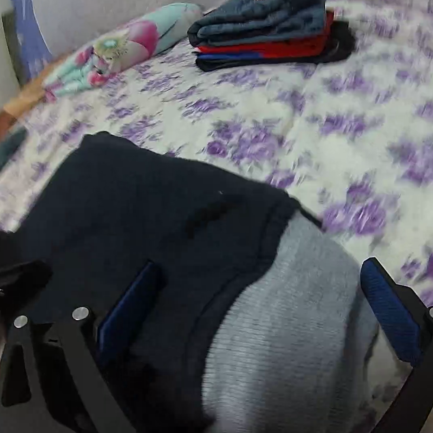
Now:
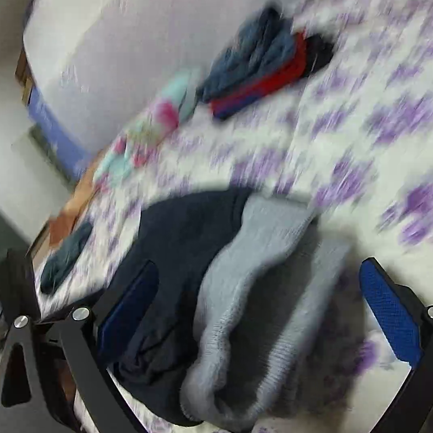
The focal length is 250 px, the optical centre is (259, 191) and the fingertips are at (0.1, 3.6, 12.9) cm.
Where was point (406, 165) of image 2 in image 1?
[431, 221]
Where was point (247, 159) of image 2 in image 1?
[233, 130]
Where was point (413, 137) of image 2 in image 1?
out of view
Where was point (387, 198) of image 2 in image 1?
[407, 250]
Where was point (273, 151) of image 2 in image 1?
[269, 133]
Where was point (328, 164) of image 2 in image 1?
[340, 181]
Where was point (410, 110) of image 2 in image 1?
out of view
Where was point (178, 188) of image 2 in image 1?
[133, 127]
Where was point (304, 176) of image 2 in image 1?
[308, 184]
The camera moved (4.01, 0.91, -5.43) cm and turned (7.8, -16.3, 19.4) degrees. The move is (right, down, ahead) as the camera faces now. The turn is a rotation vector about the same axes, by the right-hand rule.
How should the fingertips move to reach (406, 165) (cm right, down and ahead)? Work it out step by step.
In image 1: (431, 221)
Lens distortion: too large to triangulate
Depth ≈ 14.1 cm
Right of the camera ≈ 9.5 cm
Down from the camera ≈ -1.7 cm
From the fingertips = (right, down, depth) - fingertips = (9.5, -1.7, 14.1) - (0.1, 3.6, 12.9) = (9.4, -5.3, 1.2) cm
Is that point where the fingertips would close? no
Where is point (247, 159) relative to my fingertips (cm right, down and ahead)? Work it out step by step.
In image 1: (233, 130)
Lens distortion: small
Corrected for the turn = (233, 130) rotated by (-7.8, 16.3, -19.4) degrees = (290, 165)
Disparity in x = 290 - 247 = 43 px
Pixels from centre = 290 - 259 = 31 px
Depth = (focal length × move right - pixels from centre × move ahead) / disparity = (250 × 4.01 - 31 × (-5.43)) / 43 = (1002.5 - (-168.33)) / 43 = 1170.83 / 43 = 27.2 cm
Right of the camera = (x - centre x) × depth / focal length = (247 - 259) × 27.2 / 250 = -1.3 cm
Down from the camera = (y - centre y) × depth / focal length = (159 - 191) × 27.2 / 250 = -3.5 cm
From the fingertips = (right, down, depth) - fingertips = (-1.3, -3.5, 27.2) - (0.1, 3.6, 12.9) = (-1.4, -7.1, 14.3) cm
Is that point where the fingertips would close? no
